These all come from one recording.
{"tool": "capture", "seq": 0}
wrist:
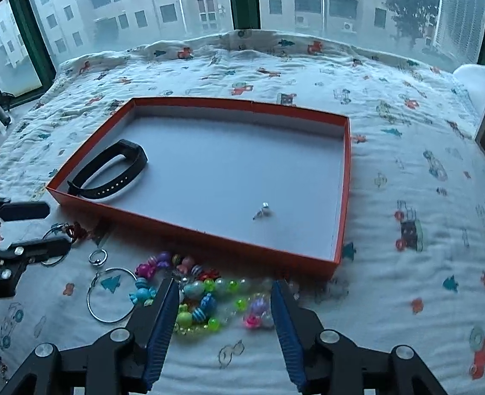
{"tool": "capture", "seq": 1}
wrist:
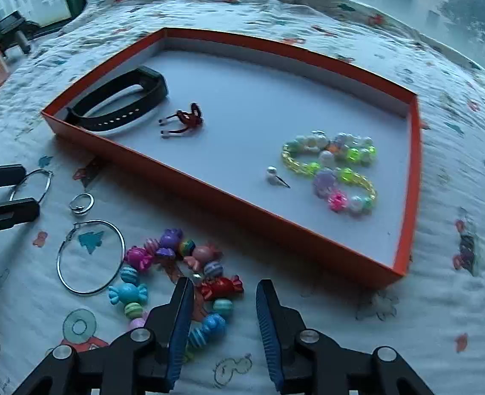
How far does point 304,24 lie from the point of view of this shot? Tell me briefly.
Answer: The range from the camera to point 304,24 is 33.7 centimeters.
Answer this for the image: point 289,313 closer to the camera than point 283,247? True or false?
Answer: true
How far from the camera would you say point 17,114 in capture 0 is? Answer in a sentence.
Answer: From where the picture was taken, point 17,114 in capture 0 is about 58.3 centimeters away.
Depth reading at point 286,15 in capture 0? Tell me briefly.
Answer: The depth of point 286,15 in capture 0 is 45.7 centimeters.
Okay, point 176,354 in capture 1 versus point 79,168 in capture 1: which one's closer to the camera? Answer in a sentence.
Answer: Weighing point 176,354 in capture 1 against point 79,168 in capture 1 for camera distance, the nearer is point 176,354 in capture 1.
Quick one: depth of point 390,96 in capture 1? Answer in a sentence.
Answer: Measured from the camera, point 390,96 in capture 1 is 21.1 centimeters away.
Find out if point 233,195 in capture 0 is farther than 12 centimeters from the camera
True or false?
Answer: true
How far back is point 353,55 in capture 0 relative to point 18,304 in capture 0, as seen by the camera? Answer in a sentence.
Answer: The distance from the camera to point 353,55 in capture 0 exceeds that to point 18,304 in capture 0 by 29.4 centimeters.
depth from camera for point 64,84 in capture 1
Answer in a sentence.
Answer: Relative to the camera, point 64,84 in capture 1 sits at a depth of 26.8 centimeters.
